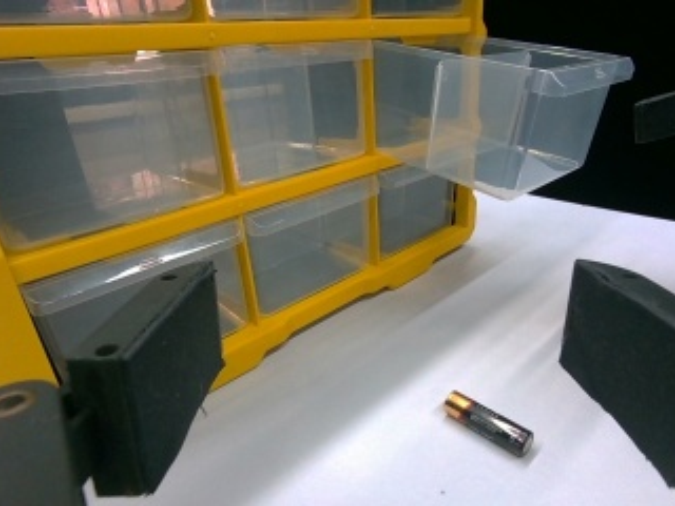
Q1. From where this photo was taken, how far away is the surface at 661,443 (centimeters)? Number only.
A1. 7

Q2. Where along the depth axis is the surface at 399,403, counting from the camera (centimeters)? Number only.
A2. 28

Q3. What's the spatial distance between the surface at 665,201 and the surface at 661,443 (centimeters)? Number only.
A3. 94

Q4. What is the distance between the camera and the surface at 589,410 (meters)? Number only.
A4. 0.26

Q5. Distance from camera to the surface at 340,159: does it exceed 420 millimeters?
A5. no

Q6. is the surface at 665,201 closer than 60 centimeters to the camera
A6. no

